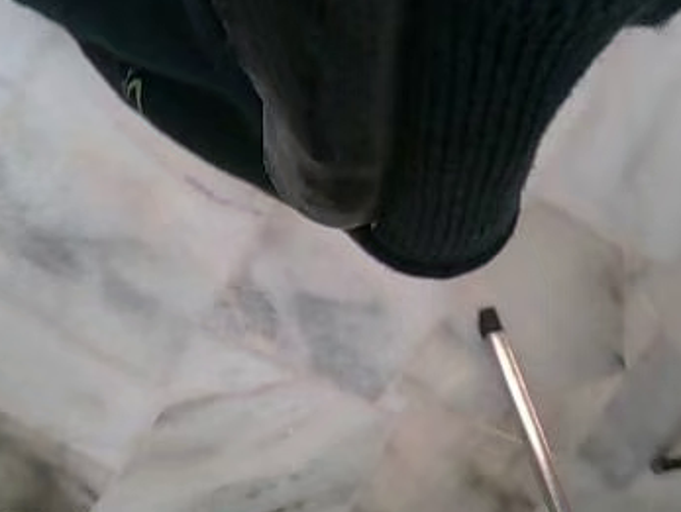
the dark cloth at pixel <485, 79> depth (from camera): 87 millimeters
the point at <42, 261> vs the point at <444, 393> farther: the point at <444, 393>
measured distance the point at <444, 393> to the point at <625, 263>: 286 millimeters
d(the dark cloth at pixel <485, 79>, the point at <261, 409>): 895 millimeters
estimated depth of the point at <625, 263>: 1014 millimeters
